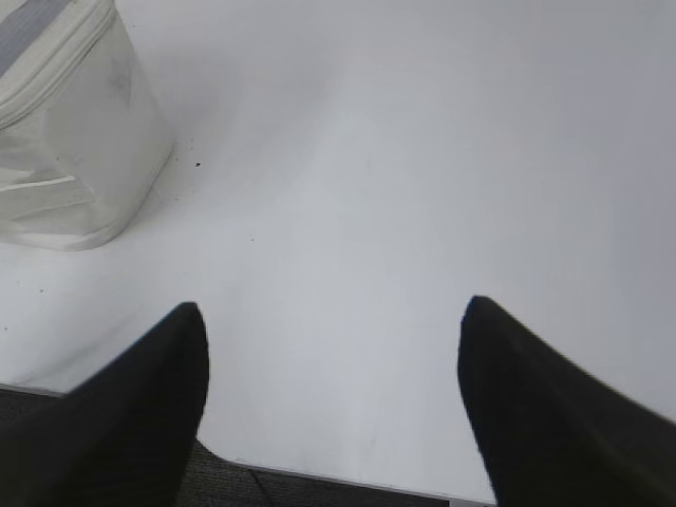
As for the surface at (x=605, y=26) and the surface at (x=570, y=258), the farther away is the surface at (x=605, y=26).
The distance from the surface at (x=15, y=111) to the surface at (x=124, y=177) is 103 millimetres.
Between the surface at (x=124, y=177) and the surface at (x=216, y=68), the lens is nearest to the surface at (x=124, y=177).
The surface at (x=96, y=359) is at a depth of 359 millimetres.
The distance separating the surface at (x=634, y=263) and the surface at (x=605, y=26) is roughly 268 millimetres.
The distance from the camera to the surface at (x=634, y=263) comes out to 381 millimetres.
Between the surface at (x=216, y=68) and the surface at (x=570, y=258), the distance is 363 millimetres.
